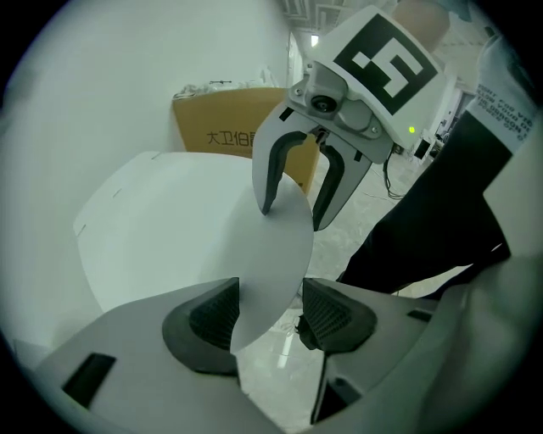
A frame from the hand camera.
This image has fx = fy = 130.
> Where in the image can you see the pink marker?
not in the image
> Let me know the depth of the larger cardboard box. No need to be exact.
21 inches
